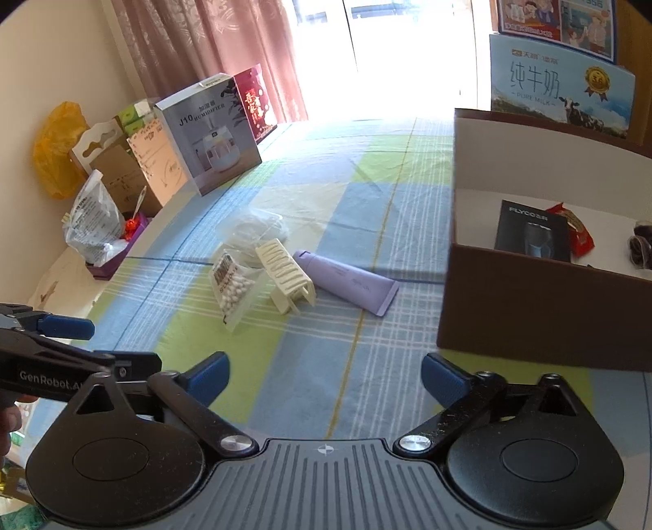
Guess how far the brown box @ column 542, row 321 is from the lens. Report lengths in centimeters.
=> about 17.0 centimeters
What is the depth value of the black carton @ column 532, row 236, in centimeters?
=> about 23.8 centimeters
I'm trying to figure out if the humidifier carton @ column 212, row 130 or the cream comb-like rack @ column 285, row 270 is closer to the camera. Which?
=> the cream comb-like rack
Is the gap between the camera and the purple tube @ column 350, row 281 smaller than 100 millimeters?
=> no
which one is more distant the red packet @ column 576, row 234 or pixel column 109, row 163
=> pixel column 109, row 163
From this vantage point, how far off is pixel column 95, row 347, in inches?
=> about 12.8 inches
